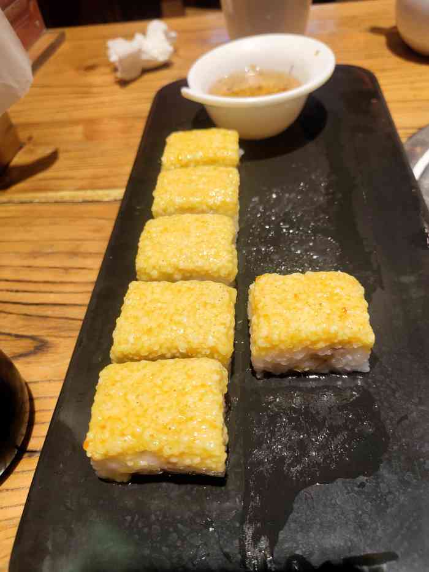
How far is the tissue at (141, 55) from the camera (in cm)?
35.5
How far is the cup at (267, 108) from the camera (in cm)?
25.9
